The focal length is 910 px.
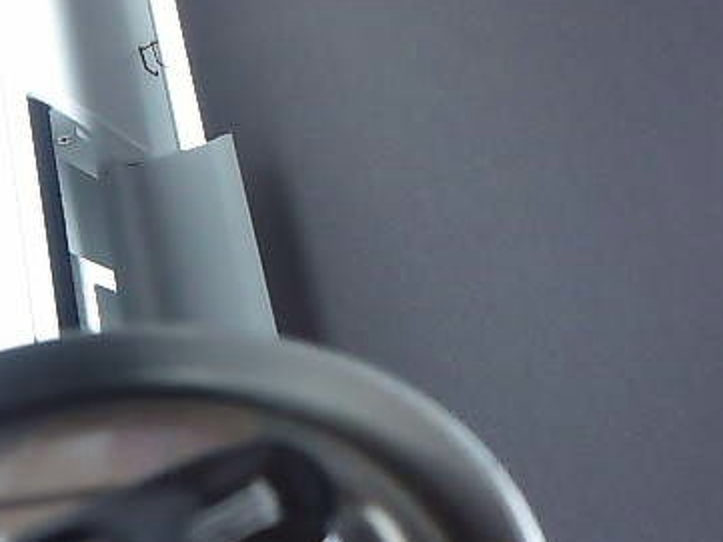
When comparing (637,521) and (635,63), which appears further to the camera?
(635,63)

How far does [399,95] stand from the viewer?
0.47 m

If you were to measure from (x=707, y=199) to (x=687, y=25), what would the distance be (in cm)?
8.4

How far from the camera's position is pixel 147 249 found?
17.58 inches

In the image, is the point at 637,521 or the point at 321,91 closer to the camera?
the point at 637,521

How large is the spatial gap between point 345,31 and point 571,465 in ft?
0.83

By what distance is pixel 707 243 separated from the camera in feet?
1.32

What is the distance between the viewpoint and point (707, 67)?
0.42 metres

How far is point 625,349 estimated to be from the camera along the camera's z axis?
0.40 metres

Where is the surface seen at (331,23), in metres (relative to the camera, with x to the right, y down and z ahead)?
(-0.017, -0.135, 0.498)

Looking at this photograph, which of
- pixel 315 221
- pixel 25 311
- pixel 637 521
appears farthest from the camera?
pixel 315 221

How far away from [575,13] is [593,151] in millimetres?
72

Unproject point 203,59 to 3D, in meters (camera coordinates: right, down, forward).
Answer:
(-0.092, -0.124, 0.527)

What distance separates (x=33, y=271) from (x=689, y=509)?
0.918 ft

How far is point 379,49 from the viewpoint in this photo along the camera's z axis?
48.3cm

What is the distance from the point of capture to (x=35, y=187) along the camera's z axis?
0.38 meters

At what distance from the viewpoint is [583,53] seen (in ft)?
1.45

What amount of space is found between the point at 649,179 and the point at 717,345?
7.9cm

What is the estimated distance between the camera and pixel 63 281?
37.3 centimetres

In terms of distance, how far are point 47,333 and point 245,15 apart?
25.1 cm

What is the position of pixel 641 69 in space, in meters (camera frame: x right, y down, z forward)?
(0.127, -0.092, 0.431)

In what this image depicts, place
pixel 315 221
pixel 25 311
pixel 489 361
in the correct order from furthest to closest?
pixel 315 221 → pixel 489 361 → pixel 25 311

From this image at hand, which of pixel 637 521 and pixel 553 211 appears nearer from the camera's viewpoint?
pixel 637 521
